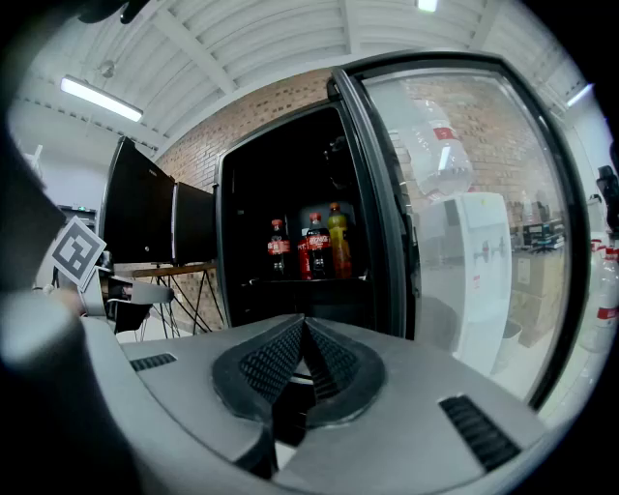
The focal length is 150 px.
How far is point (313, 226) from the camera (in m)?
0.376
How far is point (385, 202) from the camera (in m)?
0.133
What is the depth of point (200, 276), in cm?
113.3
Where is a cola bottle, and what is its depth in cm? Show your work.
Location: (280, 243)
Opposite edges: (279, 219), (279, 279)
Span in pixels = 279 - 219 = 60 px
True span: about 16.4 cm
Depth = focal length * true span / span in pixels = 150 * 16.4 / 60 = 41.0 cm
